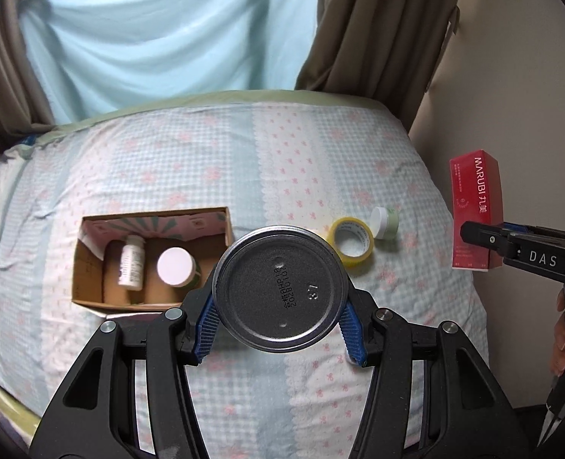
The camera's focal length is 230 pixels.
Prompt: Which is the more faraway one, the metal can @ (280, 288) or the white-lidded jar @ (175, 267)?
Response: the white-lidded jar

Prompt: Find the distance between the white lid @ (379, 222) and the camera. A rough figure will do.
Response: 0.45m

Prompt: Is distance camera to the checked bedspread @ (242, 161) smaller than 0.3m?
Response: nope

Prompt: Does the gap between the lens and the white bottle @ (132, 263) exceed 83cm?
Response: nope

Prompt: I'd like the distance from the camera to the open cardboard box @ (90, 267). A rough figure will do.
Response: 0.35m

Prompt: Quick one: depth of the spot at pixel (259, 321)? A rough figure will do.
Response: 0.09m

